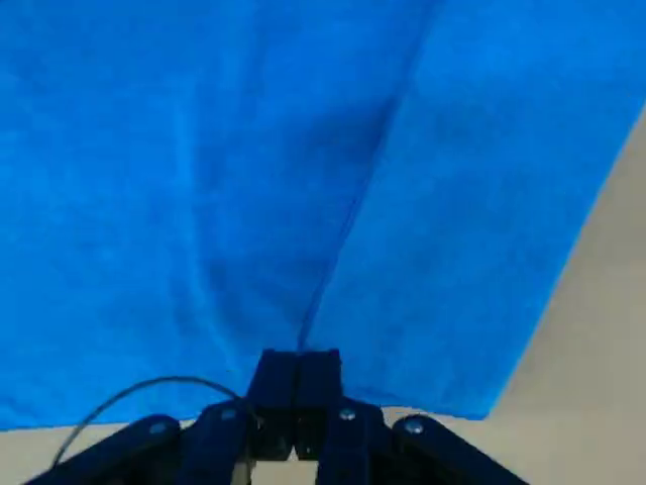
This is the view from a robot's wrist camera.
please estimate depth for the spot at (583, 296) 27.4 cm.
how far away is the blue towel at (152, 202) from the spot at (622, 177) 30.7 cm.
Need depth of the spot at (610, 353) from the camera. 29.0 cm.
